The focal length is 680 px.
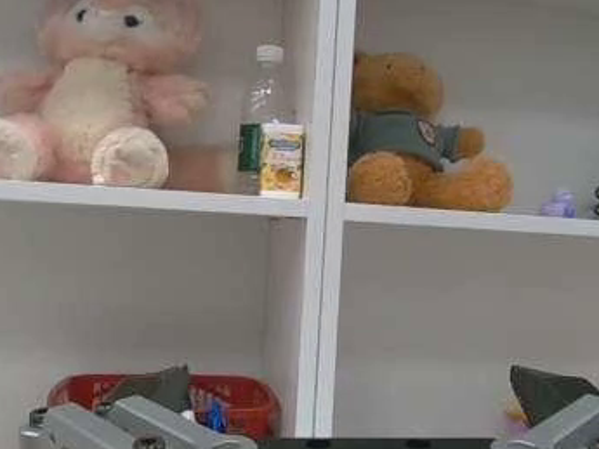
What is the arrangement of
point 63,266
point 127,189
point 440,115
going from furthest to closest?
1. point 440,115
2. point 63,266
3. point 127,189

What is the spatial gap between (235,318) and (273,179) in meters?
0.271

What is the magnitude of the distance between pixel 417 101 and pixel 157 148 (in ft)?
1.146

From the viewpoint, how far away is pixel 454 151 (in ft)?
2.871

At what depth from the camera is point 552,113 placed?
1009mm

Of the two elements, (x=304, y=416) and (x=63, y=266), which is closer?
(x=304, y=416)

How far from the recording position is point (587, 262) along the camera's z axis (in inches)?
40.08

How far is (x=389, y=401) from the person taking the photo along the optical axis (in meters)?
0.961

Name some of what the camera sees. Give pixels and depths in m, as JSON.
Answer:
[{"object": "bottle", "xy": [266, 111], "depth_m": 0.775}, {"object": "small can", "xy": [283, 158], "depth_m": 0.715}]

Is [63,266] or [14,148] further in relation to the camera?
[63,266]

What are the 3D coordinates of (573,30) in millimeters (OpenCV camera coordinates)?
(415, -295, 1012)

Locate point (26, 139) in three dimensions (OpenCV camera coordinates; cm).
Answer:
(-26.8, -8.4, 67.4)

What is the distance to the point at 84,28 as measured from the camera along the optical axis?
767mm

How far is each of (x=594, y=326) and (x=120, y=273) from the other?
0.702 metres

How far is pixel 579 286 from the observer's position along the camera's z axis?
101.7 cm

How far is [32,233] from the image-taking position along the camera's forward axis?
2.828 ft

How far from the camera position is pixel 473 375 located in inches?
38.79

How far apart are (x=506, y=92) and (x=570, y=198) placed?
0.739ft
